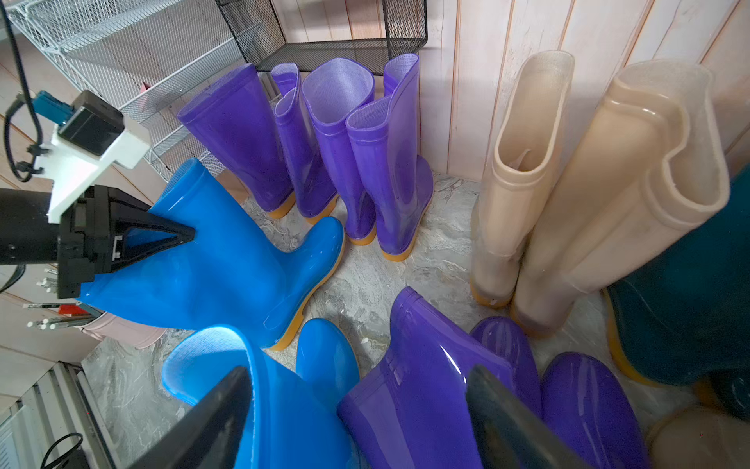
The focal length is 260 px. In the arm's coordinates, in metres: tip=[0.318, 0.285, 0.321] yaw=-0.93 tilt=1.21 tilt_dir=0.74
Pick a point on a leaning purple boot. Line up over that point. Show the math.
Leaning purple boot: pixel (422, 386)
Spot straight below the gripper: (416, 443)
Offset right in the image ≈ 0.012 m
Offset up in the image ≈ 0.040 m
Image right, in the arm's axes = (cos(yaw), sin(yaw)) = (cos(-0.93), sin(-0.93)) = (0.598, -0.802)
Image up, in the arm's axes = (-sin(yaw), cos(yaw)) = (0.802, 0.598)
Move = offset right × image right + offset up × image up = 0.012 × (0.598, -0.802) + 0.040 × (0.802, 0.598) = (0.039, 0.014) m
New position = tip + move = (0.318, 0.285) + (0.039, 0.014) = (0.357, 0.299) m
Distance to move = √(0.039² + 0.014²) = 0.041 m
Lined up before moving (within 0.02 m)? 0.041 ≥ 0.02, so no
